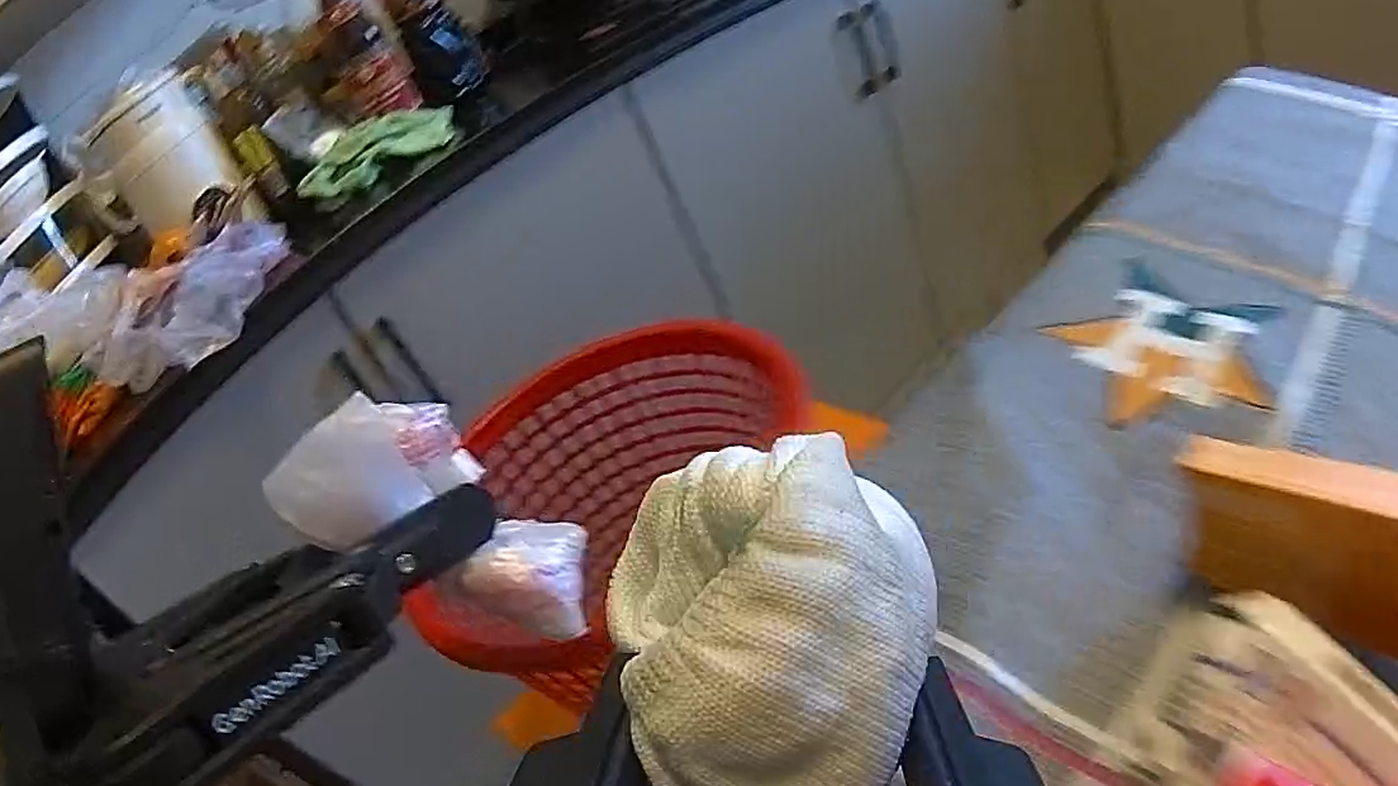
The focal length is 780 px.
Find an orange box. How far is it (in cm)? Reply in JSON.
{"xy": [1392, 561], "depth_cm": 14.4}
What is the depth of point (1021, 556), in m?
0.243
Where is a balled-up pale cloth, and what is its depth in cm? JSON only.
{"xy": [773, 595], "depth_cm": 9.3}
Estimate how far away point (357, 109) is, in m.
0.755
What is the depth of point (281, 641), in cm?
13.1
